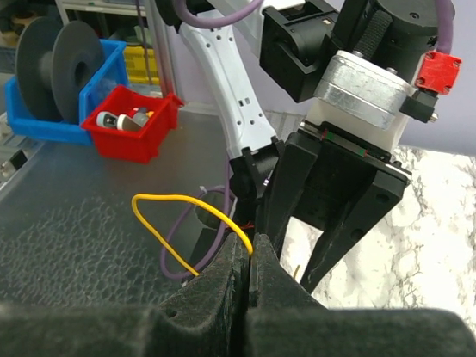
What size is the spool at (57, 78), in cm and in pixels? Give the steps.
Real size ≈ 17.0 cm
Edges: (53, 120), (63, 26)
Size in pixels = √((63 − 53)² + (120 − 26)²) = 95 px
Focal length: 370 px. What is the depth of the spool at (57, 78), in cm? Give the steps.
Distance from the camera = focal length × real size / size in pixels = 370 × 17.0 / 95 = 66.2 cm
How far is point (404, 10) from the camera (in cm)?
23.0
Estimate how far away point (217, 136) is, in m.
0.77
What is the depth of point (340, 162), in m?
0.24
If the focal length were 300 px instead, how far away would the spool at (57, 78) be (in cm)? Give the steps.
Distance from the camera = focal length × real size / size in pixels = 300 × 17.0 / 95 = 53.7 cm
